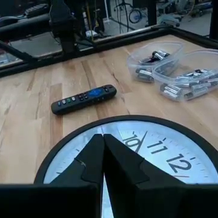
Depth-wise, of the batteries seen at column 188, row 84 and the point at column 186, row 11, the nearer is the batteries seen at column 188, row 84.
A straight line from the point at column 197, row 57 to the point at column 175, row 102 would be 21.7 centimeters long.
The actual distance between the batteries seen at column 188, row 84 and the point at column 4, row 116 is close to 39.9 centimeters.
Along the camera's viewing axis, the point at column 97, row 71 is 55.5 centimeters out.
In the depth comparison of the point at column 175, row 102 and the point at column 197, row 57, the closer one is the point at column 175, row 102.
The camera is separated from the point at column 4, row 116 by 42.9 centimeters.
